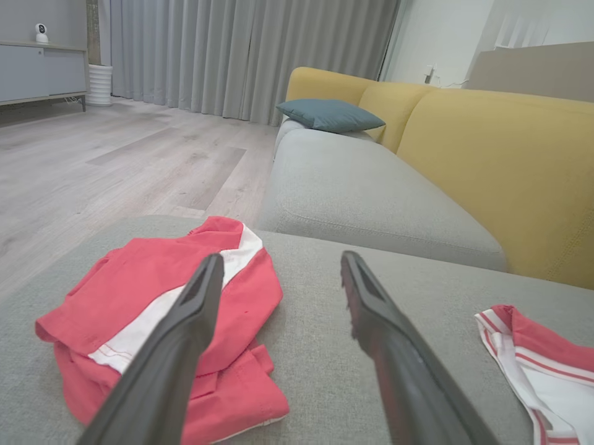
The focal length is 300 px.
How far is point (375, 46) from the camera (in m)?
3.21
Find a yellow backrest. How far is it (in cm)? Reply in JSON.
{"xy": [554, 165], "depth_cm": 63.8}
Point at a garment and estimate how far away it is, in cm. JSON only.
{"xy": [99, 326], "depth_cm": 22.0}
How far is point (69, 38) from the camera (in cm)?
263.7
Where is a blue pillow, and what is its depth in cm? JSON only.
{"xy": [333, 116], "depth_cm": 162.5}
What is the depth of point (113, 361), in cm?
19.9
